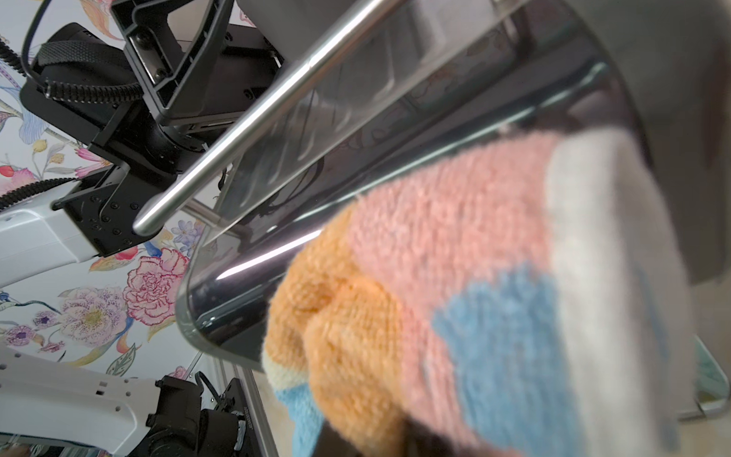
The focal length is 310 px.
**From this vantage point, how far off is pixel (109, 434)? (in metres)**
0.390 m

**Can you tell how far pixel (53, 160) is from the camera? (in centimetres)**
57.1 cm

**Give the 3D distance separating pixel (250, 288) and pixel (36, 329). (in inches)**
31.0 in

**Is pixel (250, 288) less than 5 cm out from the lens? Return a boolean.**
False

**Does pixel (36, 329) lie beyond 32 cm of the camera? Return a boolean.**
True

